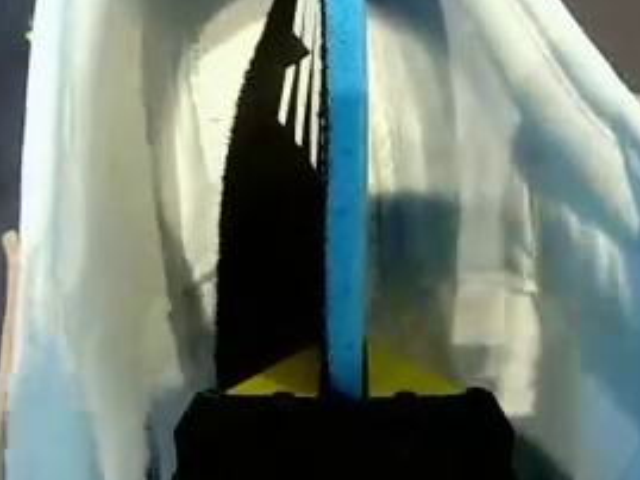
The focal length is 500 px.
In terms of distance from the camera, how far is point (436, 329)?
14.2 cm

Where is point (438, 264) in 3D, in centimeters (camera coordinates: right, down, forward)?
(3.4, 0.8, 14.2)

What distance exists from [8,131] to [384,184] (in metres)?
0.133

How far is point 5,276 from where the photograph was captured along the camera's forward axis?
150 mm

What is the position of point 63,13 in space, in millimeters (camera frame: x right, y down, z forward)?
(-39, -32, 62)

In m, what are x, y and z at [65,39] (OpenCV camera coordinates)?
(-0.038, -0.028, 0.062)

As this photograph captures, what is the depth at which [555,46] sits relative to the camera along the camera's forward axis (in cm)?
6.4

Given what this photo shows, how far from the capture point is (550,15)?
63 millimetres

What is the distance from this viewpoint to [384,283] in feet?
0.470

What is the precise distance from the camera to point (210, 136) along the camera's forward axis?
14.1cm

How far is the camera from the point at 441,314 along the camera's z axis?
142 mm

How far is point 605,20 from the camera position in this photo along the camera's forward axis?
0.144m

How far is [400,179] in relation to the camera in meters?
0.140
